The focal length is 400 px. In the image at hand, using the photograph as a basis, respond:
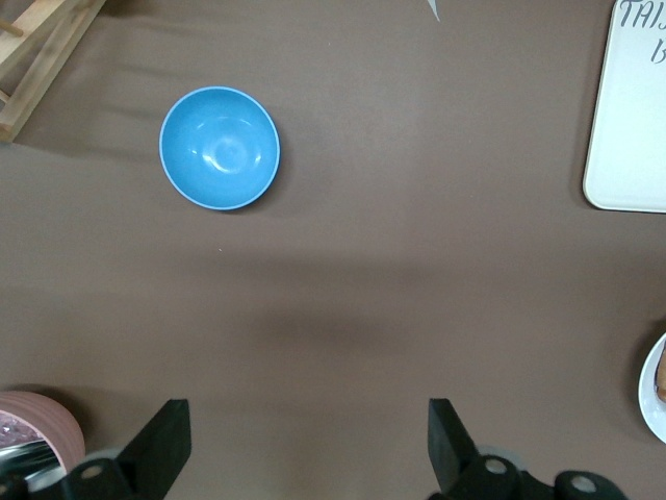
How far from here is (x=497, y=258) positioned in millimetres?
530

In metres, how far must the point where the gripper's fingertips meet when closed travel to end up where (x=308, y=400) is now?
0.425

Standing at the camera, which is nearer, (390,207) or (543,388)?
(390,207)

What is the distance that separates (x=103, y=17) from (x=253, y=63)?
0.598 feet

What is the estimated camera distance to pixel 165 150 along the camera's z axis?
1.500 ft

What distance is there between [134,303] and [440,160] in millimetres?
441

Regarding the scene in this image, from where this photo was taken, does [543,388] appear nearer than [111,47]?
No

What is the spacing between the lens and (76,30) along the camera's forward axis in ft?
1.516

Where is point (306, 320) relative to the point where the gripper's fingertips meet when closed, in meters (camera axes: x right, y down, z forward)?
(-0.030, 0.026, 0.378)

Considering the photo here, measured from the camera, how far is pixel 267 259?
52.7 centimetres

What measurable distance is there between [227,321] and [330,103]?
12.26 inches

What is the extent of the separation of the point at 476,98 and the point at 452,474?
475mm

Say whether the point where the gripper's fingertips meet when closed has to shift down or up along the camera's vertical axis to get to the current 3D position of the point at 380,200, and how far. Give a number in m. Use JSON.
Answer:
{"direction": "up", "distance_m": 0.131}

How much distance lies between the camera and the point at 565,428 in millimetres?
576

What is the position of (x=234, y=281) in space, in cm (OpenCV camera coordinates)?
(-13.4, 3.6, 53.1)

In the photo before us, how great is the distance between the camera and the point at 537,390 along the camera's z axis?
1.852 feet

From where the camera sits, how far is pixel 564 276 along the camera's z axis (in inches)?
21.07

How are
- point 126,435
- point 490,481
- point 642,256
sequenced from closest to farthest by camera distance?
point 490,481 → point 642,256 → point 126,435

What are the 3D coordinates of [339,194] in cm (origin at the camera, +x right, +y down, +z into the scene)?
(0.4, -7.6, 51.2)

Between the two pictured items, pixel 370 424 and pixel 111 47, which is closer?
pixel 111 47

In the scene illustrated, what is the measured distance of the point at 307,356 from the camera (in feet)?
1.810

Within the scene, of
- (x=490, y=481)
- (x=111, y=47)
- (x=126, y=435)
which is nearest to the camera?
(x=490, y=481)

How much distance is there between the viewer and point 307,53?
48.1cm

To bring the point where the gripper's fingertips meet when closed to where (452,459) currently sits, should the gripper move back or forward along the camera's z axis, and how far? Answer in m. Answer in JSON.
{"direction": "back", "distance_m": 0.047}

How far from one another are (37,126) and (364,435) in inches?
23.22

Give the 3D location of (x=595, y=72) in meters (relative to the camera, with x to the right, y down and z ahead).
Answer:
(0.317, -0.223, 0.488)

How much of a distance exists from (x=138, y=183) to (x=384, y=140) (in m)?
0.314
